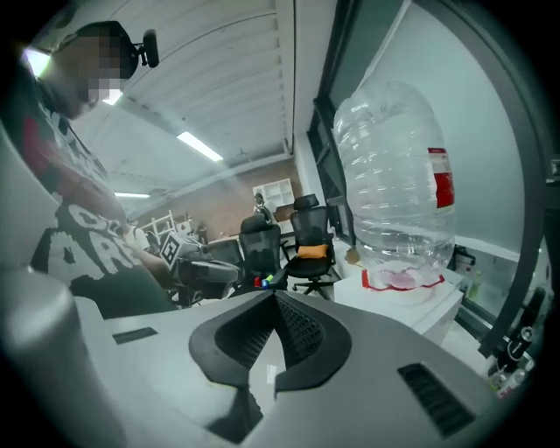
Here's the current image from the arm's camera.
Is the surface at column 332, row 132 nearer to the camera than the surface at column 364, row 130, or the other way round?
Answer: surface at column 364, row 130
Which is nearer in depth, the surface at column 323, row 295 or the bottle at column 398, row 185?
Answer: bottle at column 398, row 185
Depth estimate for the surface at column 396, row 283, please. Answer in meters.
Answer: 0.23
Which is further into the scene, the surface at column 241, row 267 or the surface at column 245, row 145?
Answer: surface at column 245, row 145
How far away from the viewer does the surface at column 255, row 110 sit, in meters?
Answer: 1.79
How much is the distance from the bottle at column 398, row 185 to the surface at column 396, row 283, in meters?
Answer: 0.22
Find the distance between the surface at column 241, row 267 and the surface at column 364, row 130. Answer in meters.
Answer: 1.52
